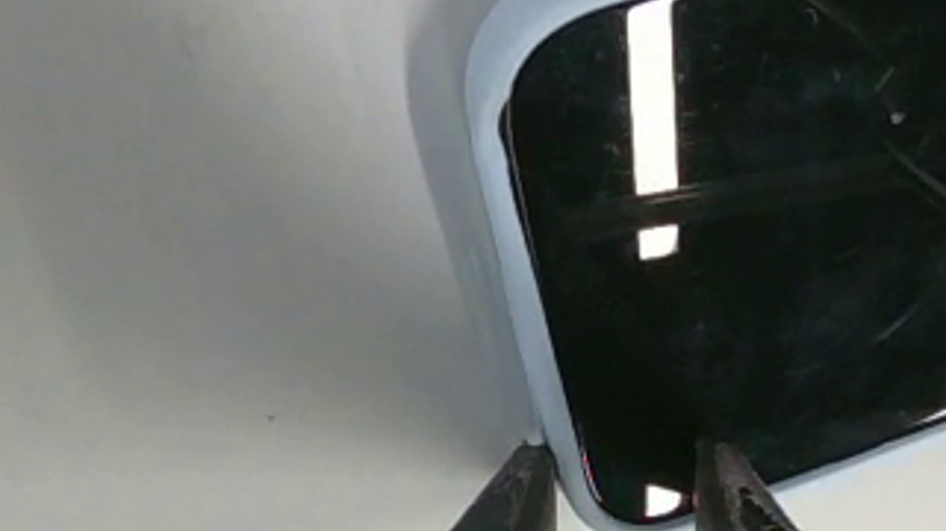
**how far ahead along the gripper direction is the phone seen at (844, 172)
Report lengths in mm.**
20 mm

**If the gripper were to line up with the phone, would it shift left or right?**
right

